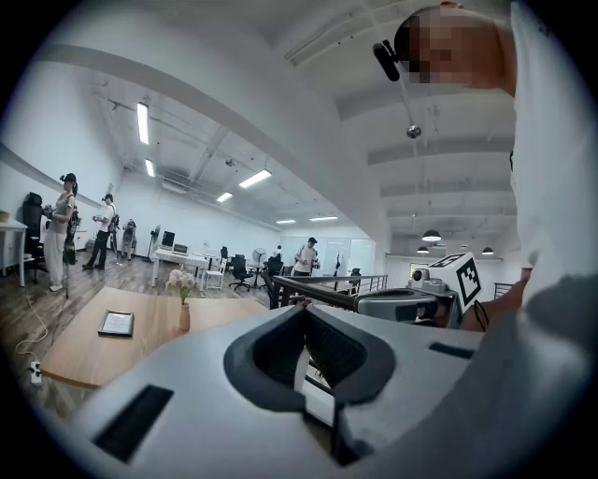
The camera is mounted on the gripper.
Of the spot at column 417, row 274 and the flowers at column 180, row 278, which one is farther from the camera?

The flowers at column 180, row 278.

